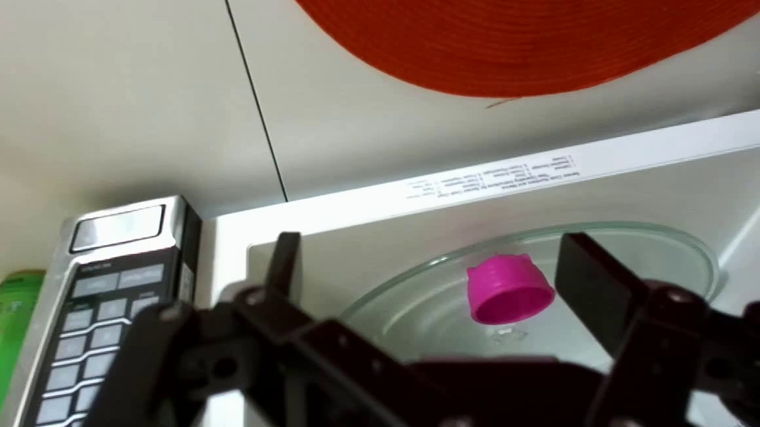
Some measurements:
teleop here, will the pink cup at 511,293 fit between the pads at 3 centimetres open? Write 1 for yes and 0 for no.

0

